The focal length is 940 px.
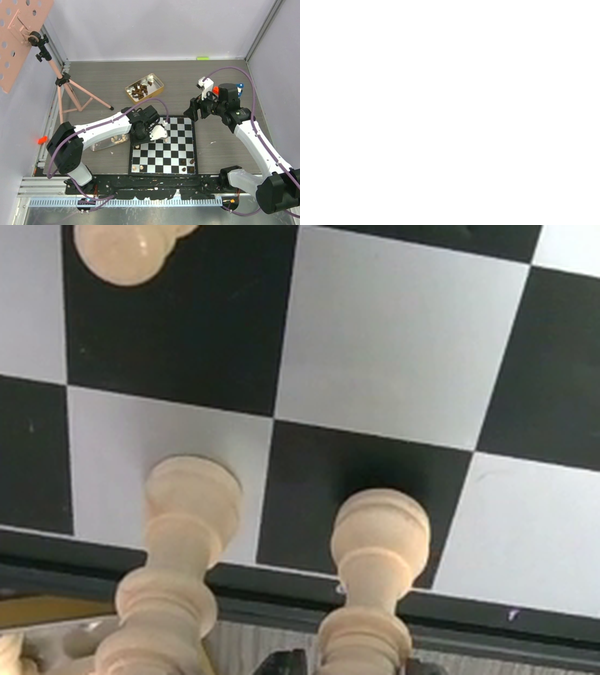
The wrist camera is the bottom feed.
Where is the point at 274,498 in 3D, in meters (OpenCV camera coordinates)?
(-0.005, 0.009, 0.176)

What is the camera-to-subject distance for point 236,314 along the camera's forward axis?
15.4 cm

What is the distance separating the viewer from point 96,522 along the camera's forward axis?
183mm

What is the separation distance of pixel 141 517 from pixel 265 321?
50mm

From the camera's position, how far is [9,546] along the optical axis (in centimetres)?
18.9

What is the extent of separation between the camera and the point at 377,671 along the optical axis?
134 mm

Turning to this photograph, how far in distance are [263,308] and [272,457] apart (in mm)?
29

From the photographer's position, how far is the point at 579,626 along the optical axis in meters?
0.188

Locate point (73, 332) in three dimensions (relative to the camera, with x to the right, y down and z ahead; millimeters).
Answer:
(-37, -19, 159)

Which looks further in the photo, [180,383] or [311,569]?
[311,569]

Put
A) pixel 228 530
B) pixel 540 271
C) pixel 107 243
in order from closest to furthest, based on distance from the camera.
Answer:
pixel 107 243
pixel 540 271
pixel 228 530

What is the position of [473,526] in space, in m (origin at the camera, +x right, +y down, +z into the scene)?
(0.033, 0.015, 0.175)

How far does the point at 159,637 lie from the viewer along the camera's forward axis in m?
0.140

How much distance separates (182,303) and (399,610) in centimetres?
7.7

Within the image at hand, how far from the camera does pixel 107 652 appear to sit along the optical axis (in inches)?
5.46

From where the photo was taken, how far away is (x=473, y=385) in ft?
0.517

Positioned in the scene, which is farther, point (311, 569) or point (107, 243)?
point (311, 569)

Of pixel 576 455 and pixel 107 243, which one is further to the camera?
pixel 576 455

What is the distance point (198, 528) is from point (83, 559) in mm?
38

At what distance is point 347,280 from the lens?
0.149 meters

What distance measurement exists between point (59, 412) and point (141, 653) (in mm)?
52

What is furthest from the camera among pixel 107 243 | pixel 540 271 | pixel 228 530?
pixel 228 530

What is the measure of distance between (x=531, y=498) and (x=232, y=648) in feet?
0.308
